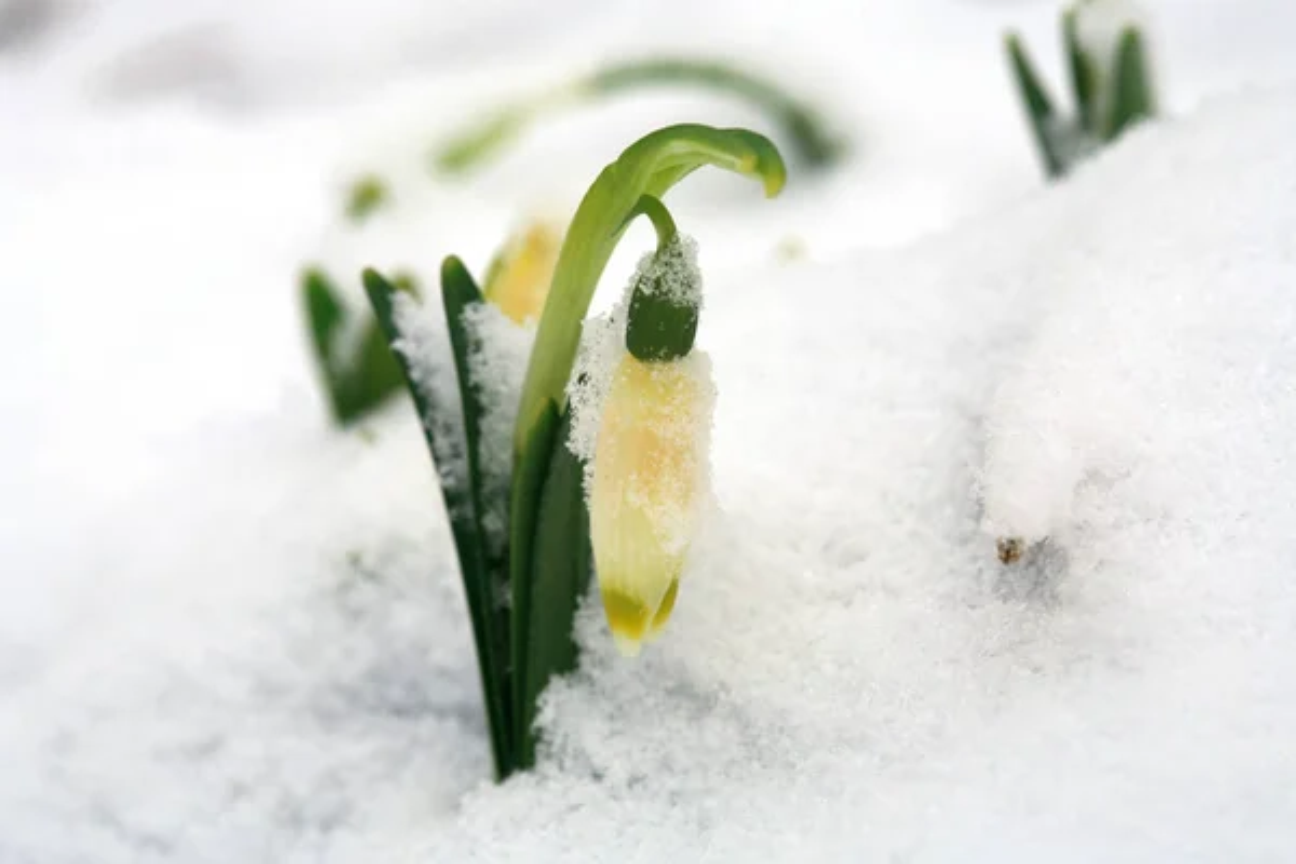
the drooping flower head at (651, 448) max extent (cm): 4.6
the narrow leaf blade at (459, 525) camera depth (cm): 22.7
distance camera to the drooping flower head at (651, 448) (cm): 19.6
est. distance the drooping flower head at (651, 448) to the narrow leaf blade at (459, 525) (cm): 3.9
